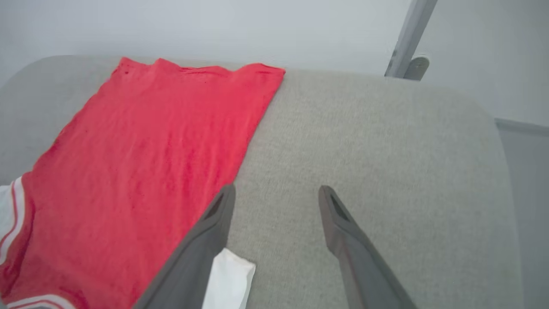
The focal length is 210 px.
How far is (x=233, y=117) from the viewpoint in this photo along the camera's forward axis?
0.312 metres

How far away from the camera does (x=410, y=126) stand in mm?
272

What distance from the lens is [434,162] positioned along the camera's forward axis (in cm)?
24.7

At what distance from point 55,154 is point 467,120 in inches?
24.06

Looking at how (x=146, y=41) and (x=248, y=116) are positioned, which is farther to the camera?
(x=146, y=41)

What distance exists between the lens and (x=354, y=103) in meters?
0.300

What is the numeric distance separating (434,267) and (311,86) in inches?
10.49

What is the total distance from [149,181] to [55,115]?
11.15 inches

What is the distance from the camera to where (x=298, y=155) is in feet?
0.893

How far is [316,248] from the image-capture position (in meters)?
0.222

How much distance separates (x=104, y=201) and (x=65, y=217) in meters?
0.062

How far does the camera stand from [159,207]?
0.263 metres

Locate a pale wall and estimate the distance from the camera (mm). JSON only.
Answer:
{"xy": [257, 25], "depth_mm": 434}

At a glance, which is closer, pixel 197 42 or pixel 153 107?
pixel 153 107

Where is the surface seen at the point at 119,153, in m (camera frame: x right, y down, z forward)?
(-0.227, 0.000, 0.309)

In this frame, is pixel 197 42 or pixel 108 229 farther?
pixel 197 42

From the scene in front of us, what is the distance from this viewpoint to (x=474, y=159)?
0.792 feet

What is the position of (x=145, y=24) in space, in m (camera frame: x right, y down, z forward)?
(-0.290, -0.294, 0.470)
